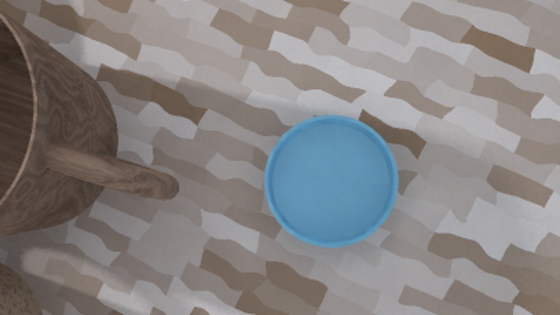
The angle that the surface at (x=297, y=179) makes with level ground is 0°.
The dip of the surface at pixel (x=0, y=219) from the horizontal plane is 88°.
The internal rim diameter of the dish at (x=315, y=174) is 5 cm.
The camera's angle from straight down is 8°.
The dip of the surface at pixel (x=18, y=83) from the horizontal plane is 0°.
